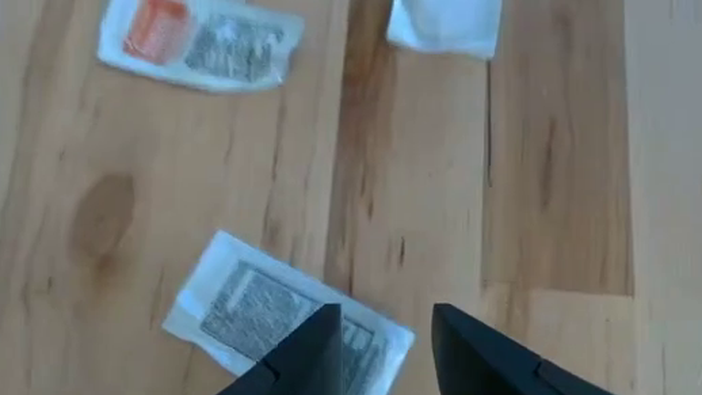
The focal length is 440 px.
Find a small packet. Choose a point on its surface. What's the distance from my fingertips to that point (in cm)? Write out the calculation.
Where the fingertips would meet: at (393, 319), depth ≈ 10.9 cm
Small packet: at (209, 45), depth ≈ 13.7 cm
Forward = object depth - fingertip depth = 13.7 - 10.9 = 2.8 cm
Right of the fingertips ≈ -5.5 cm
Down from the fingertips ≈ -8.1 cm
Distance = √(forward² + right² + down²) = √(2.8² + (-5.5)² + (-8.1)²) = 10.2 cm
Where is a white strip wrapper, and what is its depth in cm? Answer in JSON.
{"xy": [248, 297], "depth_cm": 12.2}
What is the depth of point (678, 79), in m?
0.135
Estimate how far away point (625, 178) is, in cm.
12.9
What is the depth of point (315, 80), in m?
0.135
